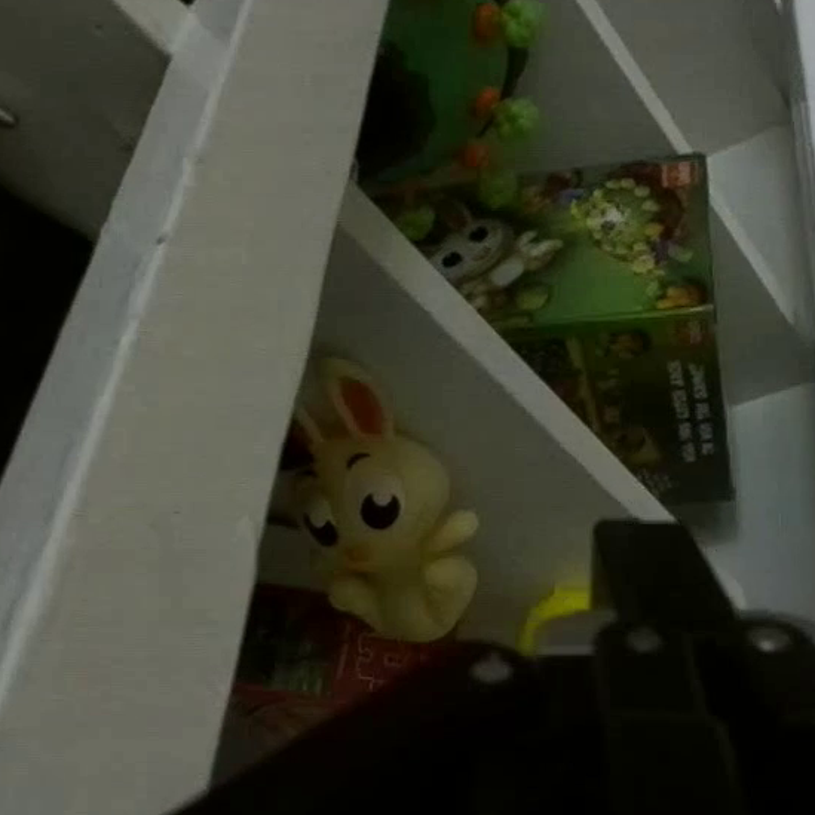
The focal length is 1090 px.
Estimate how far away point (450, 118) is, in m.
0.559
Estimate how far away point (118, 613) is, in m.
0.186
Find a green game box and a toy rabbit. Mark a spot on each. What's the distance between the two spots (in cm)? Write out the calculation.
Green game box: at (572, 251), depth ≈ 60.6 cm
Toy rabbit: at (374, 484), depth ≈ 38.2 cm
Offset in the image plane ≈ 15.4 cm
Depth offset = 60.6 - 38.2 = 22.4 cm
Distance = sqrt(offset in the image plane^2 + depth offset^2) = sqrt(15.4^2 + 22.4^2) = 27.2 cm
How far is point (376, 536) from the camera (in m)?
0.386
